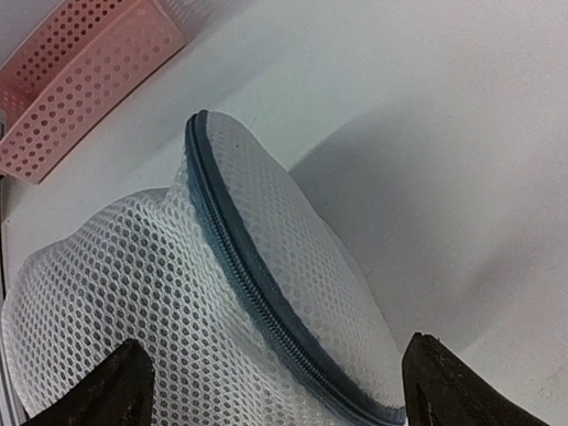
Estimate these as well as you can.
In photo terms, if a rope tied to the basket seen at (110, 34) is pulled leftwards, does the basket seen at (110, 34) move away from the centre or toward the centre? Return JSON. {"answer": "away from the centre"}
Which way should the gripper drift, left or right, to steer clear of the basket seen at (110, 34)? Return JSON. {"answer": "right"}
